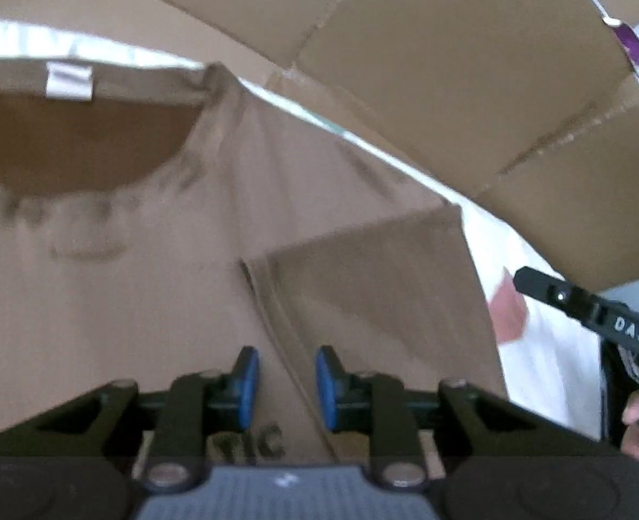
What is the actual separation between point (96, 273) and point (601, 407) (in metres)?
0.470

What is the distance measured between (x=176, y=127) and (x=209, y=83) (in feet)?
0.115

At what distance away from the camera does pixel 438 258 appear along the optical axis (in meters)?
0.260

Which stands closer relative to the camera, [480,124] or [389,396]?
[389,396]

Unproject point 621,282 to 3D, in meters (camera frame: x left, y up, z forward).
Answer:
(-0.341, -0.027, 0.354)

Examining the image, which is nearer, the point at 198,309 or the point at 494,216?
the point at 198,309

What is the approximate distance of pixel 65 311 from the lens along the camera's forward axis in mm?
127

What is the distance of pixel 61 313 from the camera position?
12.6 cm

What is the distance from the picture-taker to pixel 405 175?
273 millimetres

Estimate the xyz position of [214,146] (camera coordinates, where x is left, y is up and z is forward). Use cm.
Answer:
(5.3, 5.8, 19.4)

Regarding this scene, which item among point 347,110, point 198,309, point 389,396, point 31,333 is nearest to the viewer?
point 389,396

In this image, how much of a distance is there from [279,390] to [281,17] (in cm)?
26.4

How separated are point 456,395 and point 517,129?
0.899ft

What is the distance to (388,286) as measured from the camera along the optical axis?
222mm

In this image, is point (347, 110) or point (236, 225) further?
point (347, 110)

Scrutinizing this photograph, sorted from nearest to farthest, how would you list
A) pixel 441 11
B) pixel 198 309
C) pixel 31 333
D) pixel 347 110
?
pixel 31 333, pixel 198 309, pixel 441 11, pixel 347 110

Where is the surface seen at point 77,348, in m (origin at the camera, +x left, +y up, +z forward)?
(0.089, -0.033, 0.126)

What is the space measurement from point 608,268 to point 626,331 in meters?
0.196

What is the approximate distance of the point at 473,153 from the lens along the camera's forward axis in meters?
0.315

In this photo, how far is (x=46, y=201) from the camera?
0.135 metres

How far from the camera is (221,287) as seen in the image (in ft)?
0.551

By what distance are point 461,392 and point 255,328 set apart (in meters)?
0.101

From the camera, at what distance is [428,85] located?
0.921 feet
